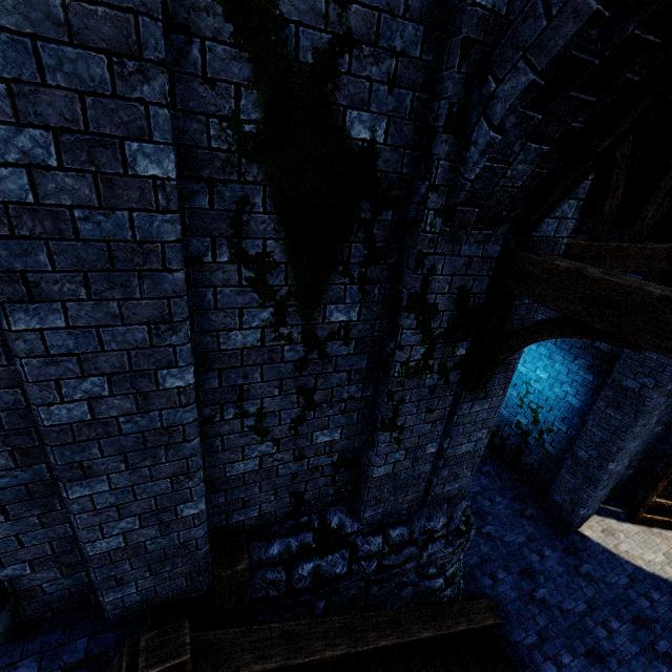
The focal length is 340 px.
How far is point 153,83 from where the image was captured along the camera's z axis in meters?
1.80

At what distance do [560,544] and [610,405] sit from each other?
3671 mm

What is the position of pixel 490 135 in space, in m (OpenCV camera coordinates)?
(1.10, -1.42, 2.39)

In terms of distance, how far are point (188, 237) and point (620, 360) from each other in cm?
857

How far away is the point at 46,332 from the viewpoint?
2.11 meters

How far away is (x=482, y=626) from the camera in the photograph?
5.70 m

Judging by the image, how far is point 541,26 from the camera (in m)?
2.00

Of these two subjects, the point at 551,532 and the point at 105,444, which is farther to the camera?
the point at 551,532

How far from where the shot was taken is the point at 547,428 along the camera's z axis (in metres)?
8.99

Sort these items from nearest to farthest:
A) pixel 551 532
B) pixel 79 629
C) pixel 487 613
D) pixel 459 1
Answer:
1. pixel 459 1
2. pixel 79 629
3. pixel 487 613
4. pixel 551 532

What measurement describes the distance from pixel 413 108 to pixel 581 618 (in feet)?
31.3

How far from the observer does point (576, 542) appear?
27.1 feet

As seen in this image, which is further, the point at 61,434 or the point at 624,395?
the point at 624,395

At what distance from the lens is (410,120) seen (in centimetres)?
269

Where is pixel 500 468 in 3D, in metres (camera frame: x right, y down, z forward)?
(4.97, 4.02, 10.17)

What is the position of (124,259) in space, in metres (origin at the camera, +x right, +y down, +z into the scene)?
(-1.32, -0.48, 2.10)

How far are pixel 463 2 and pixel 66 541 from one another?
5.50m

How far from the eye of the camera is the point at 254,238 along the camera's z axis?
2631mm

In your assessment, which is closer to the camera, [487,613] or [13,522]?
[13,522]

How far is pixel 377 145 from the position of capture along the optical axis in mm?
2680

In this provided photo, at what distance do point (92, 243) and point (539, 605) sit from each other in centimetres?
960

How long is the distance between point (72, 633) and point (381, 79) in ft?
19.2

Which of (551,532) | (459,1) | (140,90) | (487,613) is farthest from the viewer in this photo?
(551,532)
